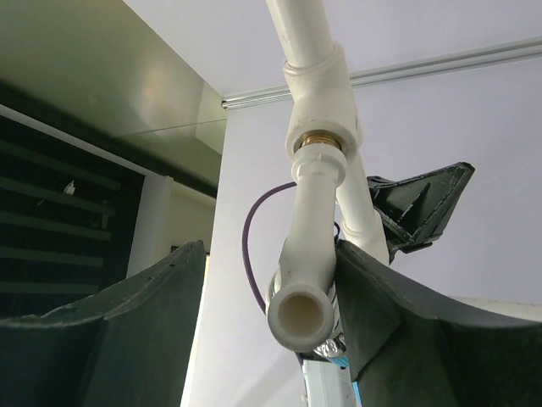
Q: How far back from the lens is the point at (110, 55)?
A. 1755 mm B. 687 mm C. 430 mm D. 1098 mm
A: D. 1098 mm
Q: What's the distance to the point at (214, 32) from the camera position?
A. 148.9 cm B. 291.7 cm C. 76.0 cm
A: C. 76.0 cm
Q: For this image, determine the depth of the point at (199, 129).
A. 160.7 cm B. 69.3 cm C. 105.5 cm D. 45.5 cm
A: A. 160.7 cm
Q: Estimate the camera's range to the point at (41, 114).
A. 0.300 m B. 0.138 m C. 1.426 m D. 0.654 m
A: C. 1.426 m
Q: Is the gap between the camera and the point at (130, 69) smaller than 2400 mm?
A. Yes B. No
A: A. Yes
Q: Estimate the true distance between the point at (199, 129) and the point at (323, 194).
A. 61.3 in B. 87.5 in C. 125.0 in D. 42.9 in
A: A. 61.3 in
